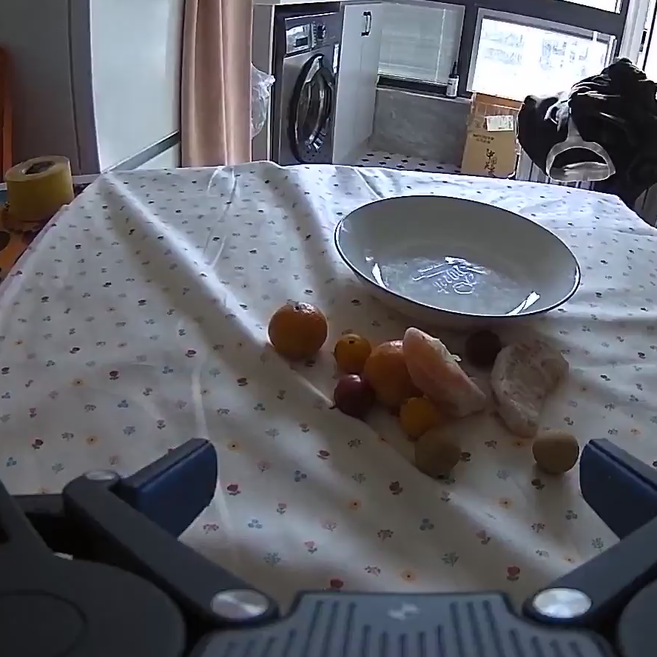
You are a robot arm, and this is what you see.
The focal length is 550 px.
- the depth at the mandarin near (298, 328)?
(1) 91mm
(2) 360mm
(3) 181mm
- (2) 360mm
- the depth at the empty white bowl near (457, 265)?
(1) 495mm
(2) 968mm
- (1) 495mm
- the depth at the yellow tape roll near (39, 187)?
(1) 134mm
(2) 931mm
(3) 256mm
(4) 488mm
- (4) 488mm
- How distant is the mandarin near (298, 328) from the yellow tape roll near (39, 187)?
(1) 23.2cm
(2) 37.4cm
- (2) 37.4cm
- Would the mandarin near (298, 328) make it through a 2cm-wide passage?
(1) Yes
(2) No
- (2) No
